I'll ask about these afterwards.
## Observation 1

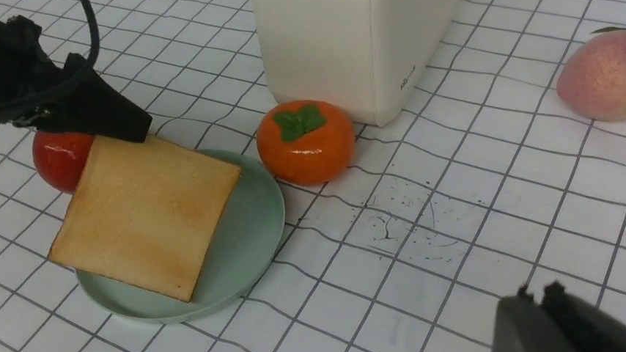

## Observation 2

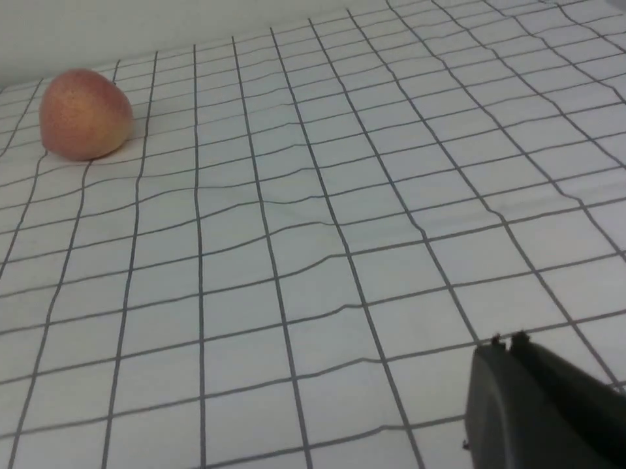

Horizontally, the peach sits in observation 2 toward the left.
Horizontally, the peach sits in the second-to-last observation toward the right.
